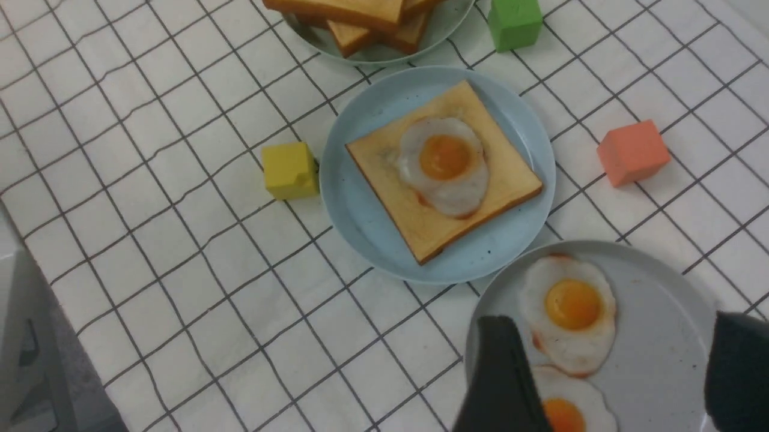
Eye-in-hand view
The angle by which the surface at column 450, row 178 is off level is 9°.
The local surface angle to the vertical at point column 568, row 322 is 74°.
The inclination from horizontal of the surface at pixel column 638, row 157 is 1°.
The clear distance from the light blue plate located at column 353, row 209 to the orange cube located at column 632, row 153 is 4 centimetres.
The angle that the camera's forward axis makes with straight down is 19°.
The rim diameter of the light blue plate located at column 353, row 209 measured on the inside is 18 centimetres.
